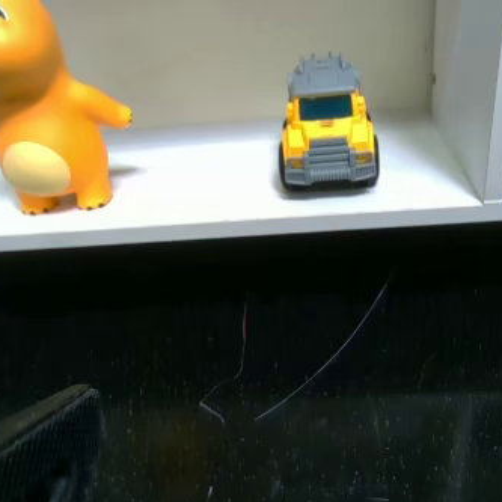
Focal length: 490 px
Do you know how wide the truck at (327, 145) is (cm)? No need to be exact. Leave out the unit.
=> 5
